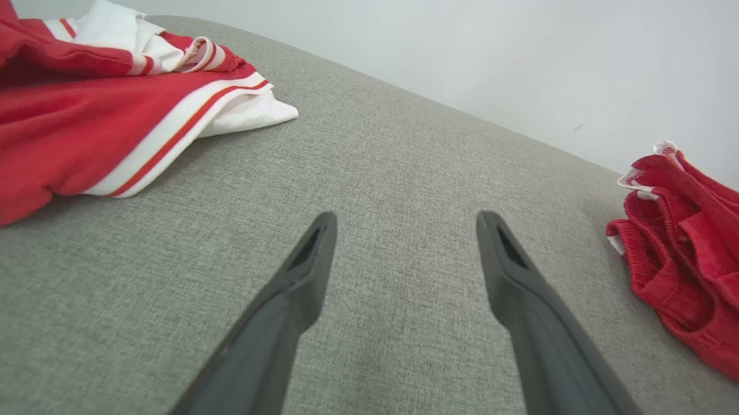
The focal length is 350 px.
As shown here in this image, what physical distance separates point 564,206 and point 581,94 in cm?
36.8

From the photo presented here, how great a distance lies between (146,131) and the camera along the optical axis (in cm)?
16.5

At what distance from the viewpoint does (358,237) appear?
192 mm

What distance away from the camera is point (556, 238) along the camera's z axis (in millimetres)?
239

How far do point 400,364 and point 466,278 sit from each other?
0.062m

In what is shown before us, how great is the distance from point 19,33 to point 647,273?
348 mm

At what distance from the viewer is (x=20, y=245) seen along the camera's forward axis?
0.480 feet

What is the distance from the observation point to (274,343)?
0.233 ft

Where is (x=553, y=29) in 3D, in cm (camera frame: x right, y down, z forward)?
(27.3, -26.7, 48.8)

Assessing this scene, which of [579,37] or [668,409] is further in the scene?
[579,37]

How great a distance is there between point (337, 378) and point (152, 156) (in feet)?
0.425

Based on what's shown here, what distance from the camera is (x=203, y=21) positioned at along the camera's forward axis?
1.385 feet

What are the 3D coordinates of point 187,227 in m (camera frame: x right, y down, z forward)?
(-0.084, 0.009, 0.171)

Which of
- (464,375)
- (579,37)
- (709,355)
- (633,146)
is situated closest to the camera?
(464,375)

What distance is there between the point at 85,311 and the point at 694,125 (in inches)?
31.07

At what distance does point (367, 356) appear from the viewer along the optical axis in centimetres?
15.2

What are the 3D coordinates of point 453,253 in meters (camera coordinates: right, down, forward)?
(0.048, 0.026, 0.202)

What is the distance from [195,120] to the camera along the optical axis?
180mm

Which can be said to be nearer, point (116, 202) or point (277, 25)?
point (116, 202)

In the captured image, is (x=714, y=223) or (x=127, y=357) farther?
(x=714, y=223)

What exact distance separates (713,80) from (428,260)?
63.9cm

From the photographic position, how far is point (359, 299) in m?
0.168

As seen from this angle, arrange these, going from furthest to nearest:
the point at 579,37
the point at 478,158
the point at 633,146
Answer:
the point at 633,146 > the point at 579,37 > the point at 478,158
